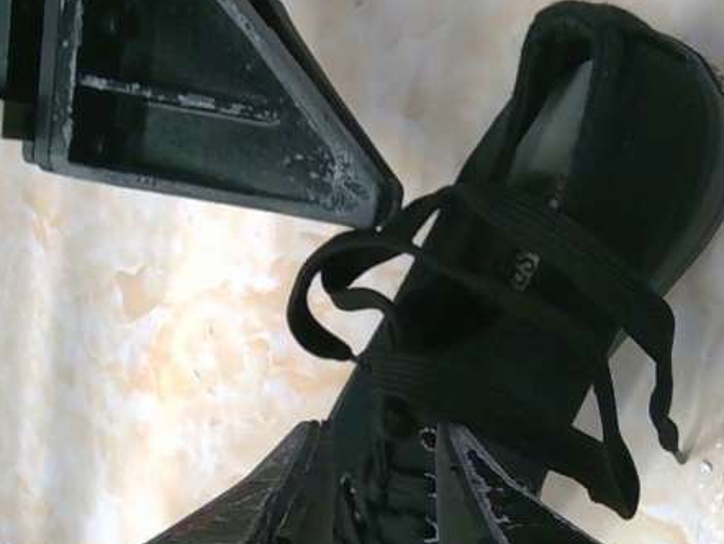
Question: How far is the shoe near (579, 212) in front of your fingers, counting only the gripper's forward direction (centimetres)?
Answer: Roughly 4.3 centimetres.

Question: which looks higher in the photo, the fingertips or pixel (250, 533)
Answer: The fingertips are higher in the photo.

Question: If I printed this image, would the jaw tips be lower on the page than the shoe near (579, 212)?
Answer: Yes.

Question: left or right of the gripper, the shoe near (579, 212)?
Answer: Confirmed: right.

